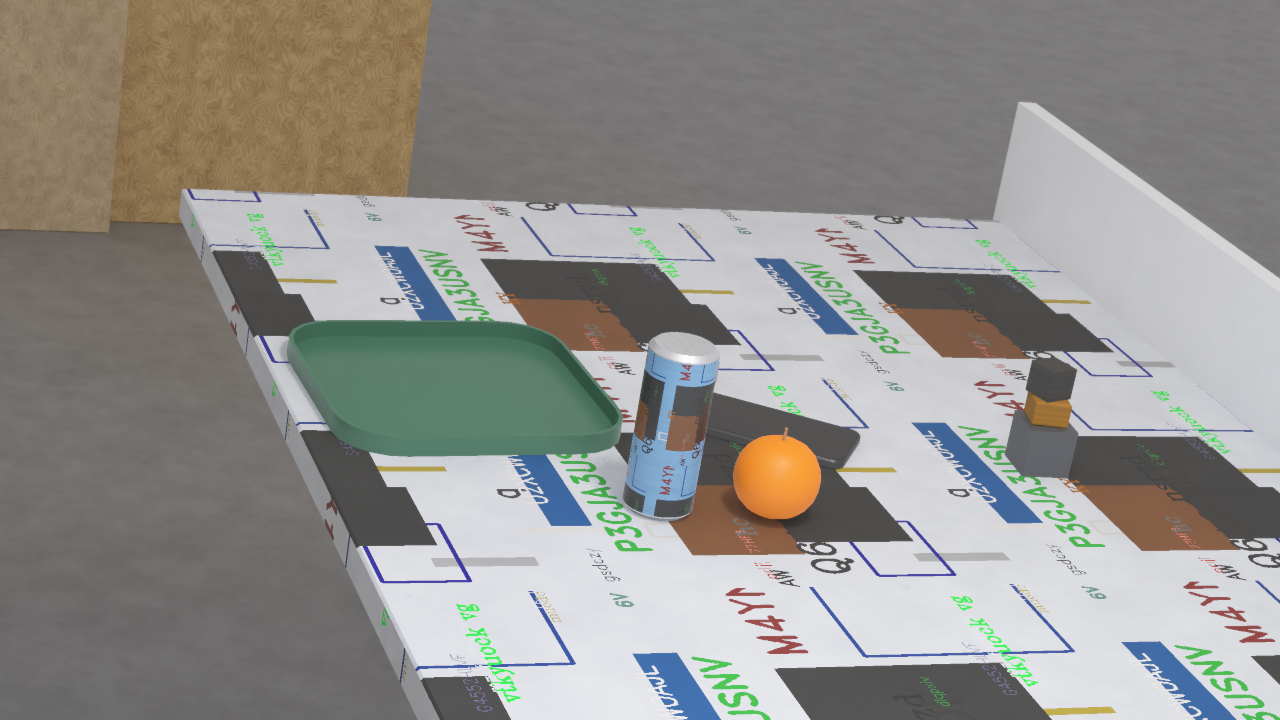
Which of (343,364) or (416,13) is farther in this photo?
(416,13)

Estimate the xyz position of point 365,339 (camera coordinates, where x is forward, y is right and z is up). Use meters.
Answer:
(2.224, -0.228, 0.017)

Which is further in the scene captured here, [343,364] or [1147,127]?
[1147,127]

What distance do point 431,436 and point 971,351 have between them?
2.004 feet

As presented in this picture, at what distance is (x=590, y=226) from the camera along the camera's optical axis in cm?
258.4

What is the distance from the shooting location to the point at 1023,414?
7.206 feet

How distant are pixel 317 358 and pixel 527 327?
0.20 metres

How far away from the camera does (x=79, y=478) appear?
3529 millimetres

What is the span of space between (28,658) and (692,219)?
3.258 feet

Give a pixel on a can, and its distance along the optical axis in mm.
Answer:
(670, 426), 1962 mm

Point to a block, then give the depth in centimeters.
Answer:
(1040, 448), 217.5 centimeters

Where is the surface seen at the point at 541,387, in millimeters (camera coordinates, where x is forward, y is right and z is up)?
(2188, -80, -22)

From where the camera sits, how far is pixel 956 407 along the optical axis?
2299 mm

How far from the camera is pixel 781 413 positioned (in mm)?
2203

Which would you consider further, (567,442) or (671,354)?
(567,442)

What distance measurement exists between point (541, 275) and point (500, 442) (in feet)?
1.34

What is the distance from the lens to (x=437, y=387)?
215.5cm

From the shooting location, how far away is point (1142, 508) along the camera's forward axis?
7.085ft

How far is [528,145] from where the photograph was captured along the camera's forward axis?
202.91 inches
